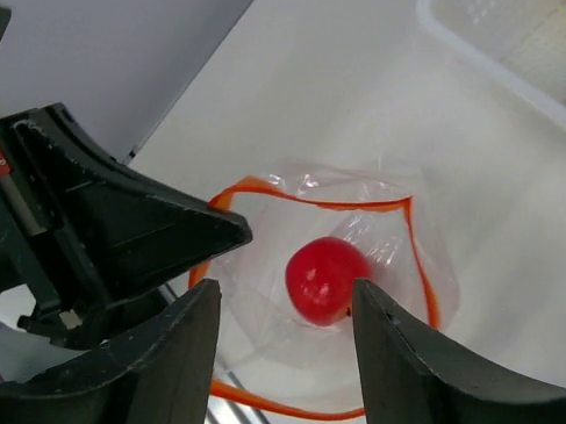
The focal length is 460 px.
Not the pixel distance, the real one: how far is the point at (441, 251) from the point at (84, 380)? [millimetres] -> Roughly 386 mm
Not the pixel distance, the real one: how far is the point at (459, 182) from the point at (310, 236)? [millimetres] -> Roughly 161 mm
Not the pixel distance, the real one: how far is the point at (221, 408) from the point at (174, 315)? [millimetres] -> Roughly 414 mm
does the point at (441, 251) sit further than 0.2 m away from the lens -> Yep
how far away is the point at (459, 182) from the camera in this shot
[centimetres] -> Roughly 42.6 cm
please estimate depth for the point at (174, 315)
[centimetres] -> Roughly 10.8 cm
